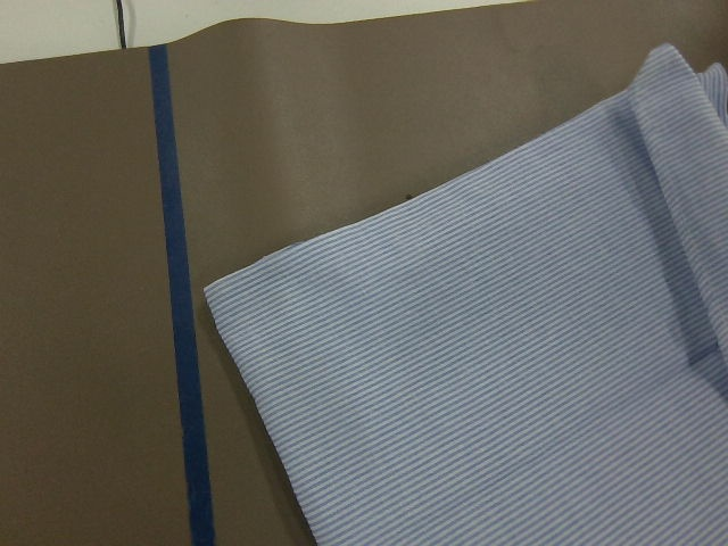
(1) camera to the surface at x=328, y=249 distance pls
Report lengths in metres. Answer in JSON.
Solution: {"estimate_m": 0.262}
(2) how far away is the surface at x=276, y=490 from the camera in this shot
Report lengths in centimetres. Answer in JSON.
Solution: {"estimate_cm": 23.2}
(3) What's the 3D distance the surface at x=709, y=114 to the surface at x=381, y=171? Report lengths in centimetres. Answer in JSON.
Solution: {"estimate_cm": 16.0}
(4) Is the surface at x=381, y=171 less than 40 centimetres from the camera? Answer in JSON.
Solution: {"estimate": true}
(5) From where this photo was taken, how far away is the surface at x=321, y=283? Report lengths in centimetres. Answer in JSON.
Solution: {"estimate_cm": 26.0}
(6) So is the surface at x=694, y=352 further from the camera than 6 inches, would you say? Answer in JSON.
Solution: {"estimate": true}
